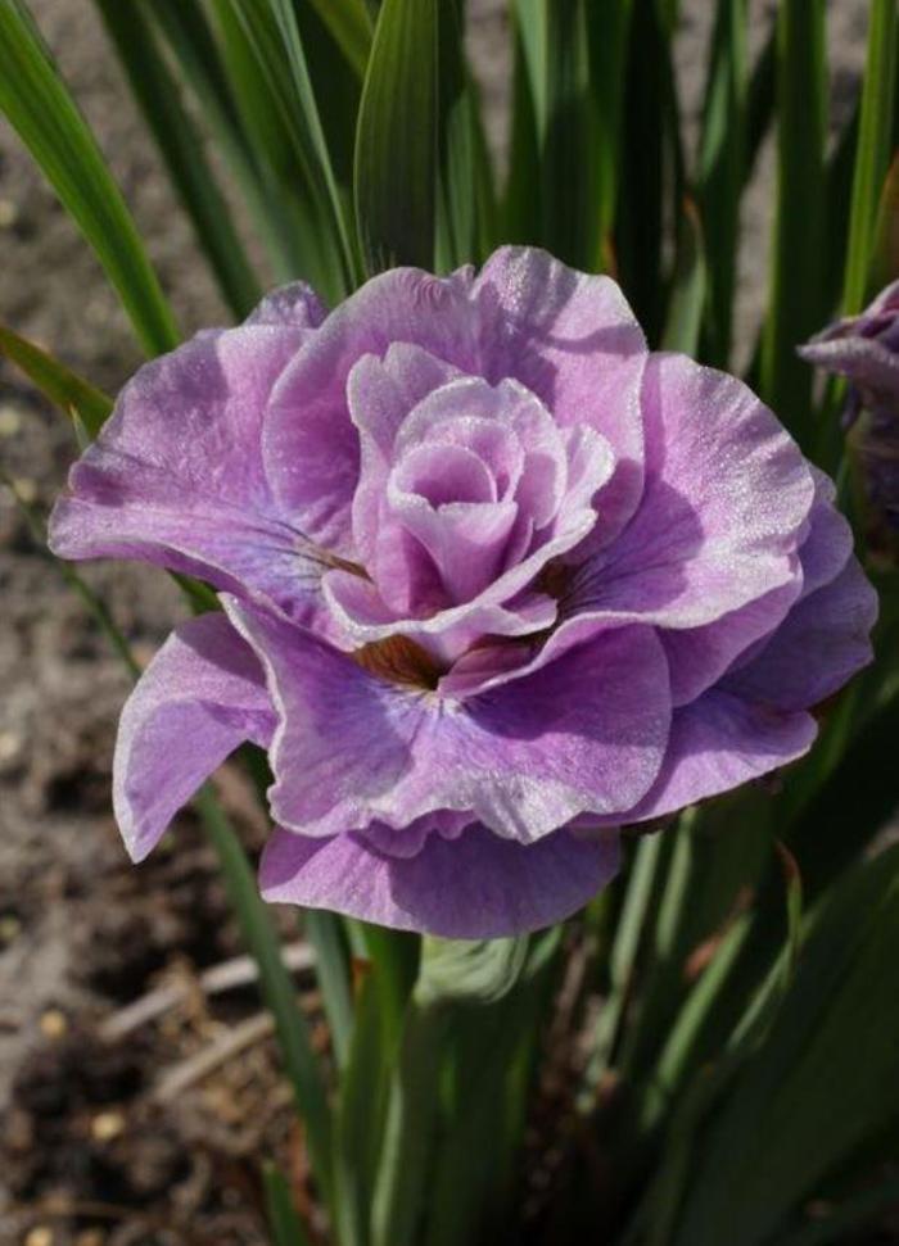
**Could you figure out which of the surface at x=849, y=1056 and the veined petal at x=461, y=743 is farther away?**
The surface at x=849, y=1056.

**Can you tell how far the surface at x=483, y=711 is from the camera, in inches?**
13.8 inches.

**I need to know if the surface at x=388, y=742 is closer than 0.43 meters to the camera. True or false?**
True.

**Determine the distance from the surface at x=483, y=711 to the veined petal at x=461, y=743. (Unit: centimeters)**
1.0 centimeters.

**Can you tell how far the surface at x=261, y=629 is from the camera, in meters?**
0.341 meters.

